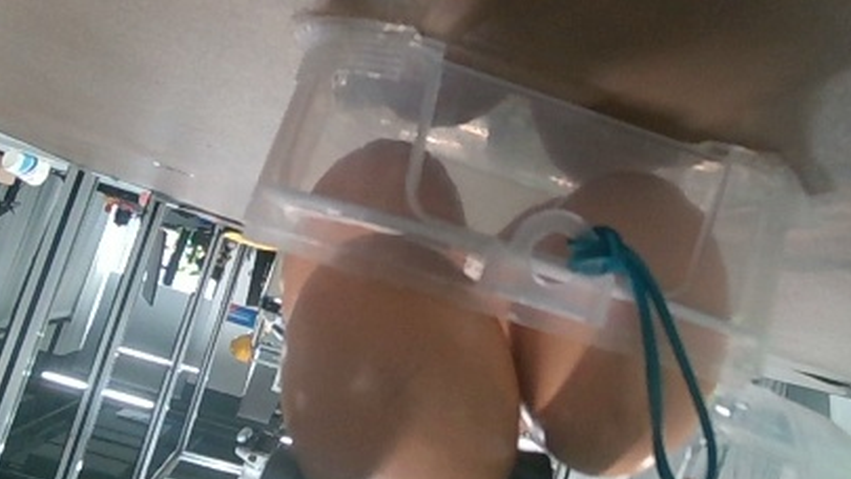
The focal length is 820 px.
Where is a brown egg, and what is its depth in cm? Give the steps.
Pixel: (402, 400)
Edge pixels: (281, 388), (515, 450)
Span in the image = sqrt((515 - 281)**2 + (450 - 388)**2) = 242 px
Physical span ~ 4.3 cm
Distance from the camera = focal length * physical span / span in the image = 820 * 4.3 / 242 = 14.6 cm
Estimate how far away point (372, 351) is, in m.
0.138
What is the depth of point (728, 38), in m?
0.101
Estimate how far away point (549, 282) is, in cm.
12.9
